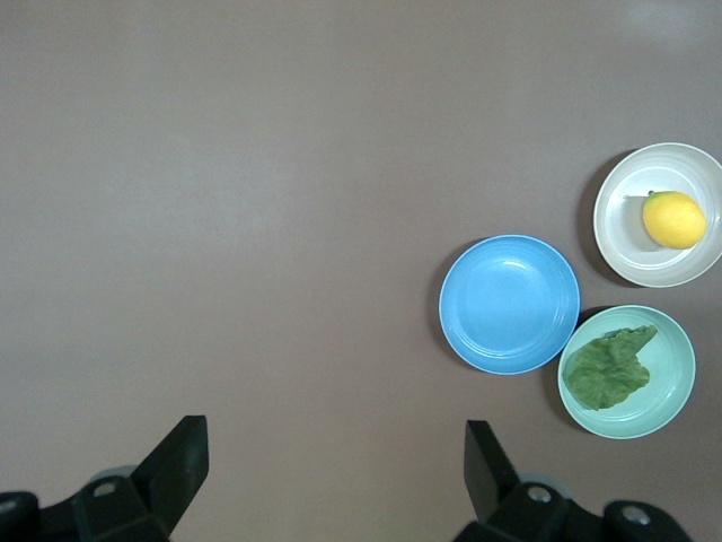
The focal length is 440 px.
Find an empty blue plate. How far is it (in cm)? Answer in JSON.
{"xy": [508, 303], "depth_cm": 62.6}
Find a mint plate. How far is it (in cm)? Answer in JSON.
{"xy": [666, 408], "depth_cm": 63.4}
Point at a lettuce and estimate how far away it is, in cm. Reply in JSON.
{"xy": [609, 366], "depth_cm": 63.2}
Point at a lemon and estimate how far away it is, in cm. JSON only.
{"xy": [674, 220], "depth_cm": 55.7}
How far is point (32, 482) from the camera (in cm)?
65.7
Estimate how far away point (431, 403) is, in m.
0.649
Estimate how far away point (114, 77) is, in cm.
59.6
